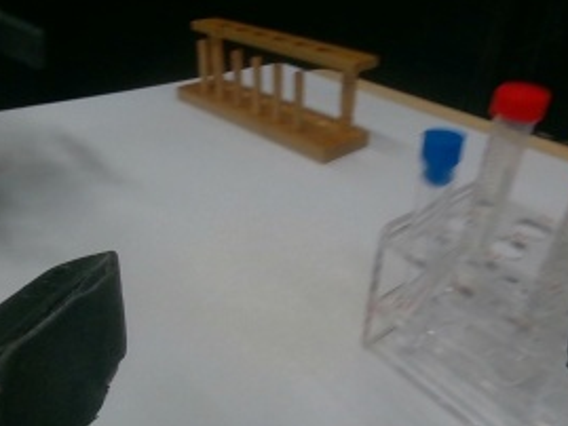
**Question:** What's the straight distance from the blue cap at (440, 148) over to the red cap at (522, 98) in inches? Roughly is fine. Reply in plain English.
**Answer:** Around 2 in, point to point.

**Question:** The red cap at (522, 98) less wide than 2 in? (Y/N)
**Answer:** Y.

